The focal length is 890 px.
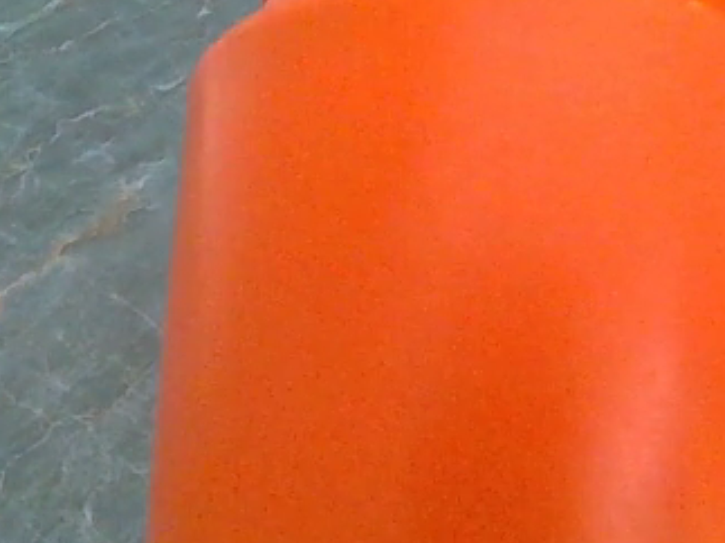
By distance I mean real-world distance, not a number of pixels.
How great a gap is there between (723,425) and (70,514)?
215mm

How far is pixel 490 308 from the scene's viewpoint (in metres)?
0.05

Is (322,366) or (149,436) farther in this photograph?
(149,436)

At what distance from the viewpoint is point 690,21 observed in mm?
58

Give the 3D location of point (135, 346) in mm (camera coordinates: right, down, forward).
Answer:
(-66, 23, 269)

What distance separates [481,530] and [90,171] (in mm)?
280

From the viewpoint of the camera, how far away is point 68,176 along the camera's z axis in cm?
30.8

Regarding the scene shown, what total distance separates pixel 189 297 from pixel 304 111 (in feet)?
0.05

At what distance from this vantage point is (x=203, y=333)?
62 millimetres

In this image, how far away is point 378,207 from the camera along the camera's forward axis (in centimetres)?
5.7

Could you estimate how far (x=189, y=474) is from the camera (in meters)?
0.06

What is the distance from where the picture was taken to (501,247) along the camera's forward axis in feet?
0.18

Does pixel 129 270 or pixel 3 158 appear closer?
pixel 129 270

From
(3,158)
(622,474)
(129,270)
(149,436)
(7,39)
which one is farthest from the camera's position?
(7,39)

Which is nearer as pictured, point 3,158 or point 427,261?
point 427,261

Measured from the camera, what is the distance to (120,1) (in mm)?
364

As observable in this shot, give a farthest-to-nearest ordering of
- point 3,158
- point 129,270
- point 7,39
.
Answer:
1. point 7,39
2. point 3,158
3. point 129,270

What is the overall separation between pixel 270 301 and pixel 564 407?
0.066 feet

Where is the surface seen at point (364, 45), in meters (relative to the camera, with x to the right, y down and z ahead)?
(0.000, -0.015, 0.059)

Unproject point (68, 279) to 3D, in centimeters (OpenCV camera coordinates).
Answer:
(-8.9, 0.3, 28.2)

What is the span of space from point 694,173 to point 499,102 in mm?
14

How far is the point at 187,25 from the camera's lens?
35.7 centimetres

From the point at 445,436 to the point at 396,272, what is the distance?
0.01 metres
